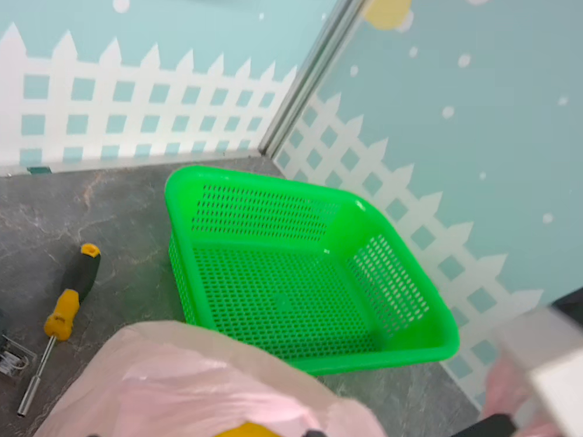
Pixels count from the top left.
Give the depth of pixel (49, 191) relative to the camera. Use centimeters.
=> 45.3
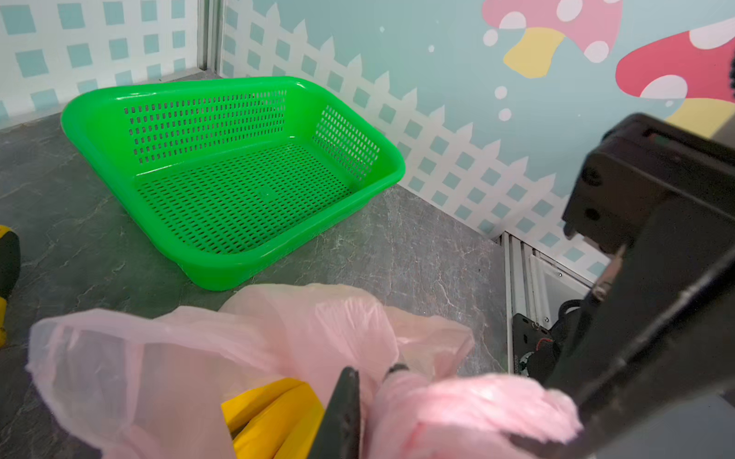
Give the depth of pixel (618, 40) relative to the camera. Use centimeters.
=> 44.9
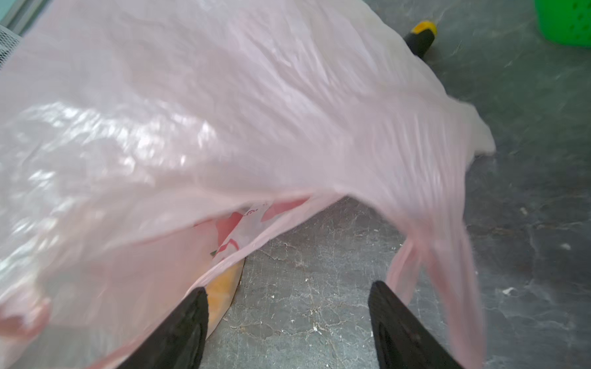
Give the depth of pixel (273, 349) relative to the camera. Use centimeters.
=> 27.9
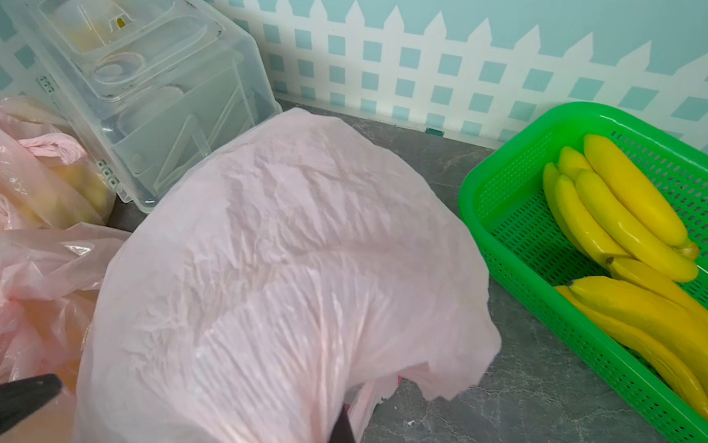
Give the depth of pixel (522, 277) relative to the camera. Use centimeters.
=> 36.5
